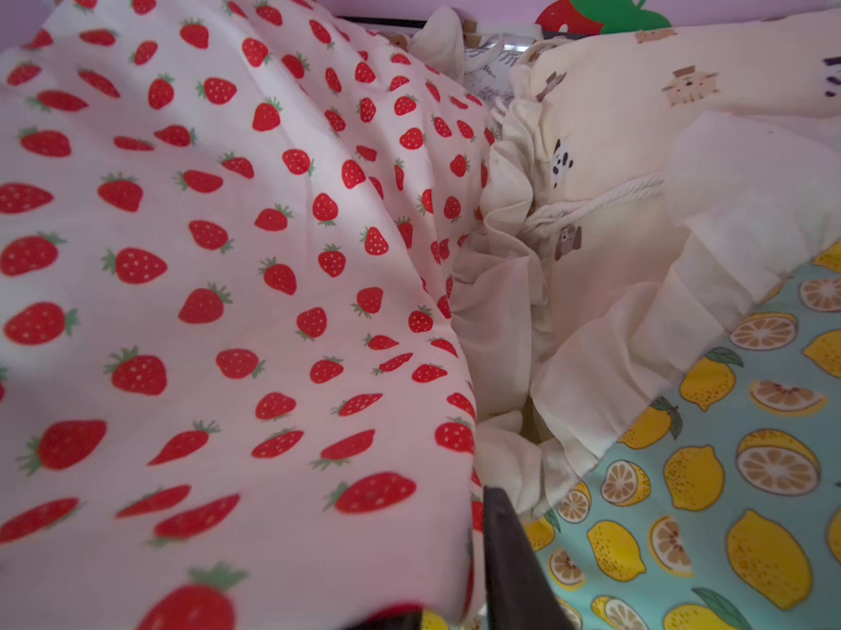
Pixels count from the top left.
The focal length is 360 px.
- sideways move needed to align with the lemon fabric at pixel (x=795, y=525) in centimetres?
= 10.8 to the right
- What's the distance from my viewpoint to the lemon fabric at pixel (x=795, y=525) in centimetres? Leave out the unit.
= 11.2
